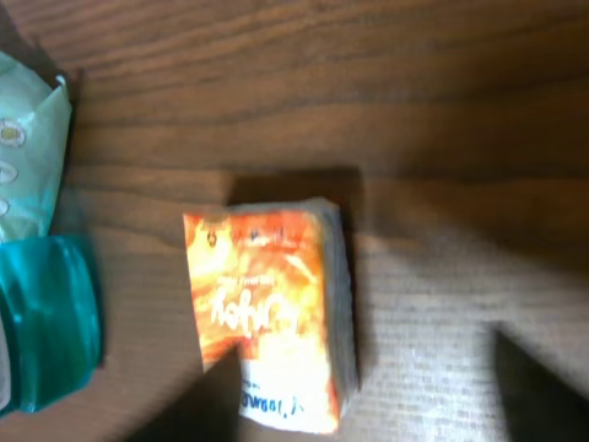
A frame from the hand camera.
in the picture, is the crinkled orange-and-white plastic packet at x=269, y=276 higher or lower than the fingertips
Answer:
Higher
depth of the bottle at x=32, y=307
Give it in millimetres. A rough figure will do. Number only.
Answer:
168
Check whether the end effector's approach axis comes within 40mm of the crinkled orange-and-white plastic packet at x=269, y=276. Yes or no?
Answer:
Yes
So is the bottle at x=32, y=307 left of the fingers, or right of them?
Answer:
left
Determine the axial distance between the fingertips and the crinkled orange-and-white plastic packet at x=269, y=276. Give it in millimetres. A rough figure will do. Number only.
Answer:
33
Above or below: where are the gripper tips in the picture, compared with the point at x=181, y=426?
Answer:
Above
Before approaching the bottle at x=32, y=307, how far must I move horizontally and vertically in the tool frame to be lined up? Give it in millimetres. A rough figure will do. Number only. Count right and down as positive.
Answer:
(-138, 33)
